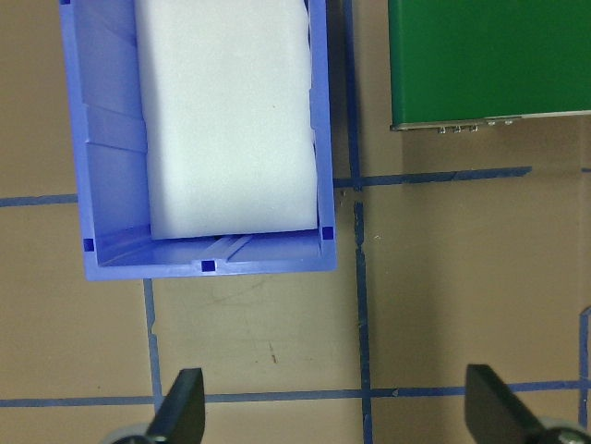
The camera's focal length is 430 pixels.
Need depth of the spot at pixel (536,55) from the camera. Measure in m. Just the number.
0.369

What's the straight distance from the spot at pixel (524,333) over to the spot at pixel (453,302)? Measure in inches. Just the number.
3.3

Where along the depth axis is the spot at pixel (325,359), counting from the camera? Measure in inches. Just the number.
18.9

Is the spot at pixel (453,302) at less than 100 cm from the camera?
yes

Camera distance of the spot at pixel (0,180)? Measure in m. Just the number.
0.481

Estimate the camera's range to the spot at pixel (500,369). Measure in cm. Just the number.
47.1

